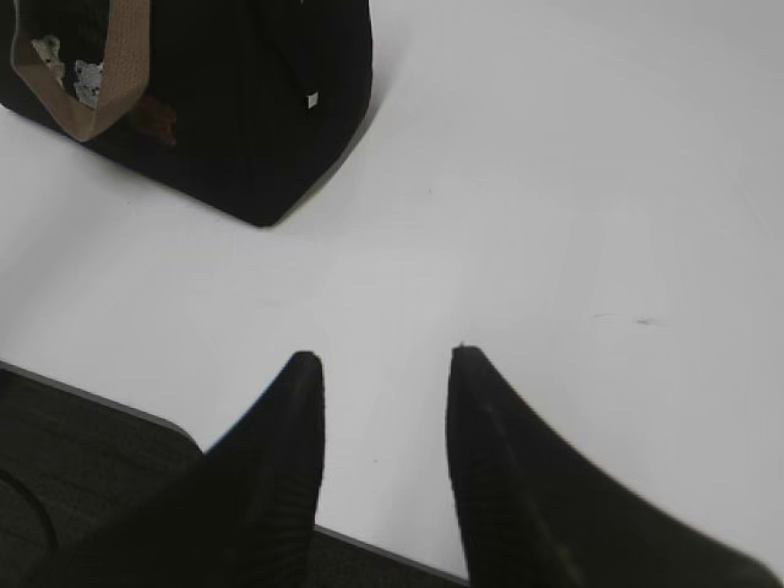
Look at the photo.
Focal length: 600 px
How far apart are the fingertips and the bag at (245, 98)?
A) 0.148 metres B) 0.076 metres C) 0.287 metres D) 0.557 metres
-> C)
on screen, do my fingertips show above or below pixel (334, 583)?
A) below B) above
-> B)
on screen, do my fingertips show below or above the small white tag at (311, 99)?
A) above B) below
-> B)
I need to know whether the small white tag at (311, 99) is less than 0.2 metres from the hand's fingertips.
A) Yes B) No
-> B)
